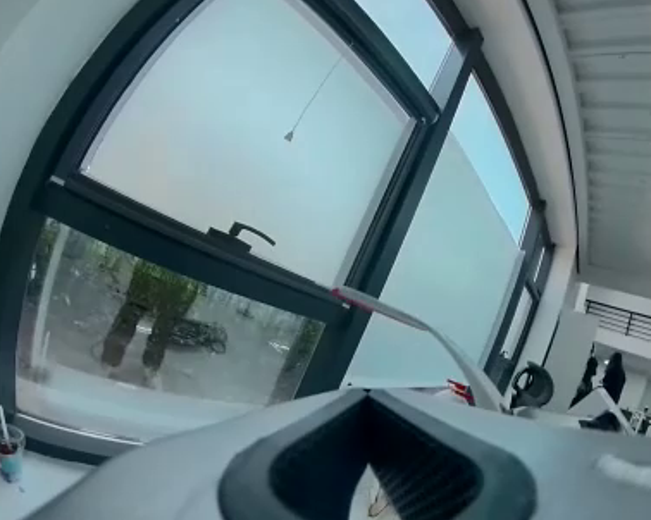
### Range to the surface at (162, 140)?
549 mm

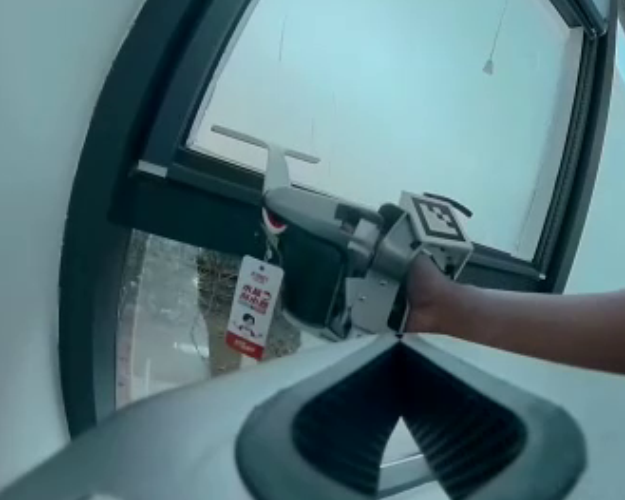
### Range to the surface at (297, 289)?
264 mm

